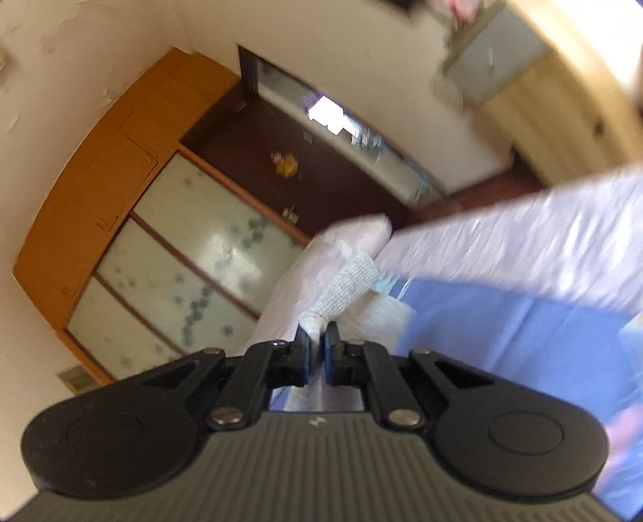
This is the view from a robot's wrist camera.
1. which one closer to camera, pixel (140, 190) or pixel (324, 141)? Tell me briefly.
pixel (140, 190)
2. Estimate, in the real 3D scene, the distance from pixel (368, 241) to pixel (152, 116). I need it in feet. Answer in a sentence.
The distance is about 7.7 feet.
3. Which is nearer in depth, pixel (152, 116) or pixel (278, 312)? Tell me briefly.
Pixel (278, 312), it seems.
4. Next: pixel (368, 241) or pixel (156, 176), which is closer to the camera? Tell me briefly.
Should be pixel (368, 241).
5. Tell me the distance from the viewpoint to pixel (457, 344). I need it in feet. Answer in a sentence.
It's 1.3 feet away.
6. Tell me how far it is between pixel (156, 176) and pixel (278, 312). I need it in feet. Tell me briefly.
About 5.4 feet.
